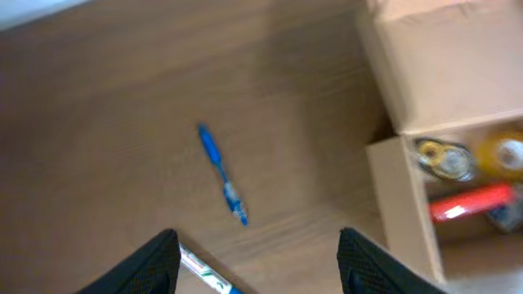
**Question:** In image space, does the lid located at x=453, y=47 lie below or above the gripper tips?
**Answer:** above

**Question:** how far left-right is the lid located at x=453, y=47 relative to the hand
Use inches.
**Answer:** right: 7.5 in

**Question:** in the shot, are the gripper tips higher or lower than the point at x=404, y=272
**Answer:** higher

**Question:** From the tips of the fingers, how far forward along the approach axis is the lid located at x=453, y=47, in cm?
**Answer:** 21.0 cm

